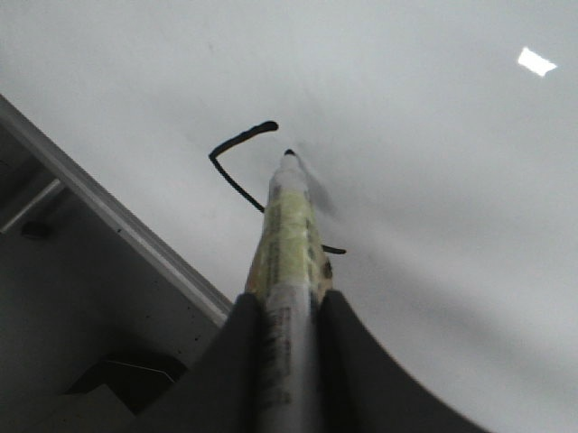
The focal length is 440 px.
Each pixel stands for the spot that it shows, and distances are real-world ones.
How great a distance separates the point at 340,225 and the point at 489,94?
0.259 ft

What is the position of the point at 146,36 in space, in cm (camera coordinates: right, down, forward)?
(-7.0, -8.2, 21.4)

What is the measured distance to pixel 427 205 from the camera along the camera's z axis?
16.7 cm

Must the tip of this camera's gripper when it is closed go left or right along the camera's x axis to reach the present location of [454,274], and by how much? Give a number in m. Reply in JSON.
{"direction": "right", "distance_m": 0.062}

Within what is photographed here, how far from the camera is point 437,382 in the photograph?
0.19 metres

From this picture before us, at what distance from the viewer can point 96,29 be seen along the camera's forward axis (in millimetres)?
231

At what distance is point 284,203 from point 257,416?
7.4cm

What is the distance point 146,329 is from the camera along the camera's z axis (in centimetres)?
110.4

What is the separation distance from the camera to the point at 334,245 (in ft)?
0.65

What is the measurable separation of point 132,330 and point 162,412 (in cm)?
114.2

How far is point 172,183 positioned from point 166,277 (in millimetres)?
59

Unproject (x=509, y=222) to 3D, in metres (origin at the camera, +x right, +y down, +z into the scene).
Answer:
(0.074, 0.005, 0.152)

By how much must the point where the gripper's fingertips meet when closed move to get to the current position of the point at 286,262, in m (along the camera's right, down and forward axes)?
(-0.002, -0.017, 0.005)

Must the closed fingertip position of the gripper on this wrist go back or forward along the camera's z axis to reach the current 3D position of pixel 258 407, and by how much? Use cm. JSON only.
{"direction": "back", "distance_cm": 3.0}

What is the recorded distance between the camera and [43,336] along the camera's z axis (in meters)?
1.12

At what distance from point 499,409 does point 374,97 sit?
0.14m

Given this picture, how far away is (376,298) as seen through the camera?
0.20 metres

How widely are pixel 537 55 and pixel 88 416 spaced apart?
918mm

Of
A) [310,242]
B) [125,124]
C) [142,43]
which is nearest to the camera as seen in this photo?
[310,242]

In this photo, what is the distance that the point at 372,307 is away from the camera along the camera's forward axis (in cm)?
19.9

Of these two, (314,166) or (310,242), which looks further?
(314,166)

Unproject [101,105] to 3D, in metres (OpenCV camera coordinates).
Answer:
(-0.108, -0.057, 0.251)

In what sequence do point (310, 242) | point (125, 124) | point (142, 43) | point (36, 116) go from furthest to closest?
point (36, 116)
point (125, 124)
point (142, 43)
point (310, 242)

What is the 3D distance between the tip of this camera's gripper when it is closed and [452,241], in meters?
0.08

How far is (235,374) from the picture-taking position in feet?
0.25

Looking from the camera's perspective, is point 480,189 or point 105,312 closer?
point 480,189

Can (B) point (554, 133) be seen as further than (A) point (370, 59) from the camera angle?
No
